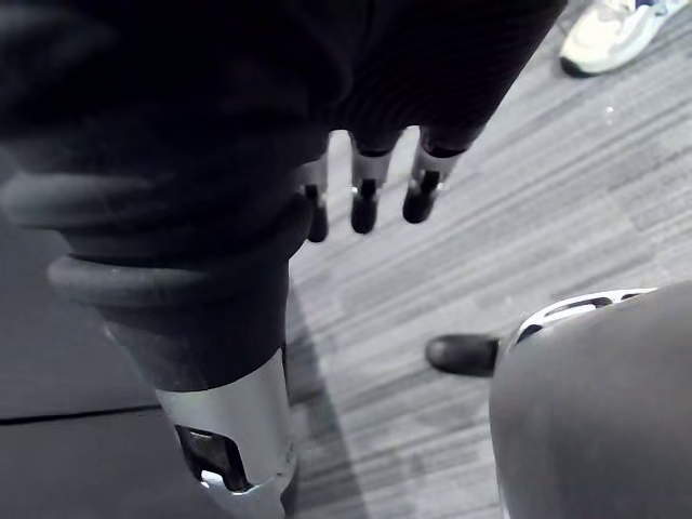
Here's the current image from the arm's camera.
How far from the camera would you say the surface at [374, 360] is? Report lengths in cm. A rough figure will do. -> approx. 57 cm
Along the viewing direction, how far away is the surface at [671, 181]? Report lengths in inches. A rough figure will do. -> approx. 17 in
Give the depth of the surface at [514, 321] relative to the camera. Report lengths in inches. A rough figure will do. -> approx. 20 in
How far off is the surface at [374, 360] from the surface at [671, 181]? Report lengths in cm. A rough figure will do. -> approx. 51 cm
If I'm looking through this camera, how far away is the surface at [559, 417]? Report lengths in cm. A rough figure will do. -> approx. 15 cm
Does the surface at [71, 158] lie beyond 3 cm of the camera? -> yep
